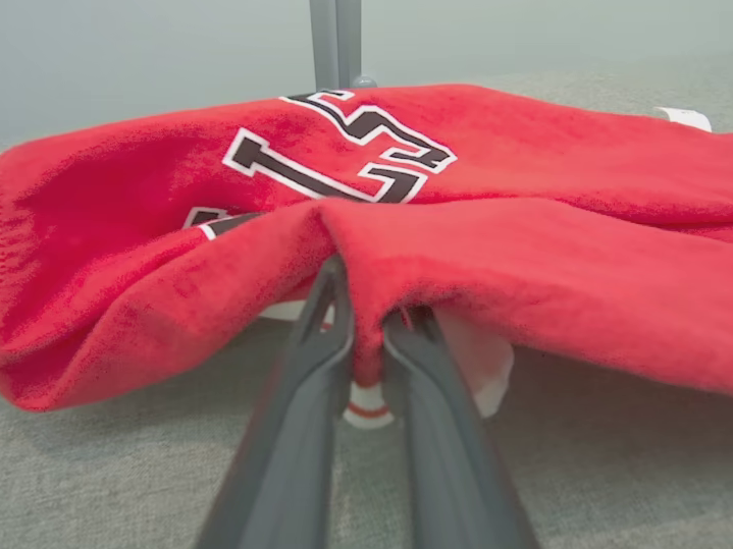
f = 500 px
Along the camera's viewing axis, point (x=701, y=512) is 5.8 inches out.
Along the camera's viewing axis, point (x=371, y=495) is 5.8 inches out.
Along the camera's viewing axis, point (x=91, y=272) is 5.7 inches out.
